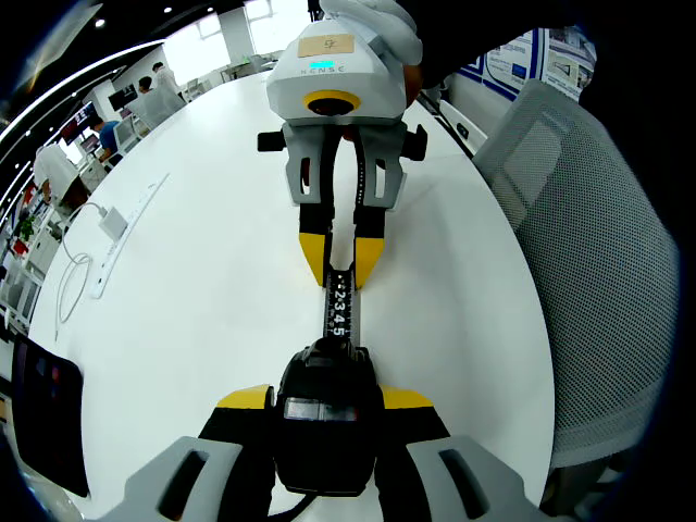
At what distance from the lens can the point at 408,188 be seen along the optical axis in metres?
0.26

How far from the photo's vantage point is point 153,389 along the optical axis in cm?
15.4

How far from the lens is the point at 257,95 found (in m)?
0.61

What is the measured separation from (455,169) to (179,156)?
1.892 ft

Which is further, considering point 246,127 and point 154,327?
point 246,127

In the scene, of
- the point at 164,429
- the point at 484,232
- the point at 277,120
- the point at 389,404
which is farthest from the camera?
the point at 277,120

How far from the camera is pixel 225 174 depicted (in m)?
0.31

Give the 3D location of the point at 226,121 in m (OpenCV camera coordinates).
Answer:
(-0.297, -0.432, 0.485)

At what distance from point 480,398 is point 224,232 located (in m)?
0.30

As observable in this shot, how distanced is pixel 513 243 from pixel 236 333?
1.006 feet

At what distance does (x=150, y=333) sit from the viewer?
0.19m

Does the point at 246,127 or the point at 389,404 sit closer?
the point at 389,404

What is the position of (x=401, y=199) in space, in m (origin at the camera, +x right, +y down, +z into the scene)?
(0.078, -0.089, 0.247)

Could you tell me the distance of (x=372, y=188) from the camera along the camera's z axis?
0.15m

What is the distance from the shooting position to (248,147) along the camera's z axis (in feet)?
1.17

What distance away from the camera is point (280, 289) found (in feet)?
0.66

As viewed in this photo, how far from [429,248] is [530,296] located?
0.409 ft

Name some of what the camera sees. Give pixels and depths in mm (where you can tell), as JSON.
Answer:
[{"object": "grey mesh chair", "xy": [588, 239]}, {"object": "case", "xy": [326, 419], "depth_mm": 72}]
